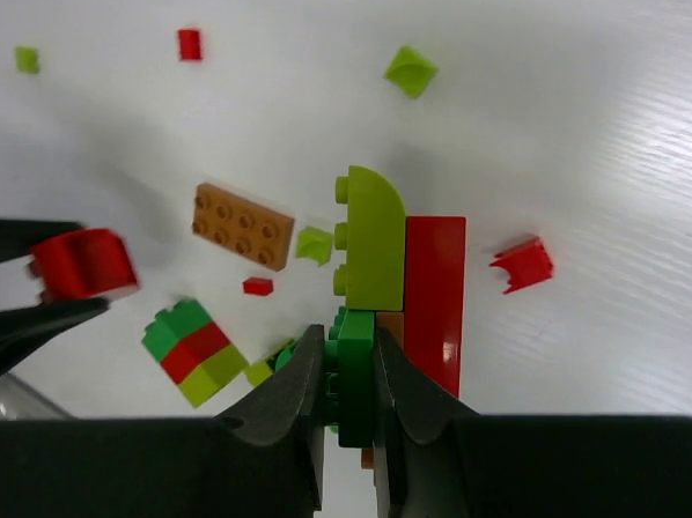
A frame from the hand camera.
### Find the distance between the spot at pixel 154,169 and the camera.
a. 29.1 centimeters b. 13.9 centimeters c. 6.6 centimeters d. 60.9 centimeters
a.

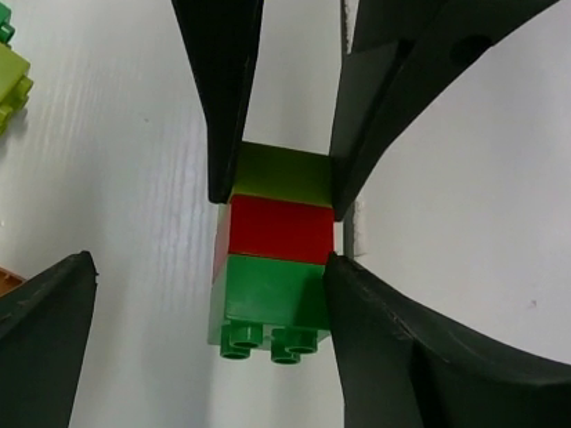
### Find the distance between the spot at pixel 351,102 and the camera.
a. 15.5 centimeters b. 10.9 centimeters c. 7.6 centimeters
a.

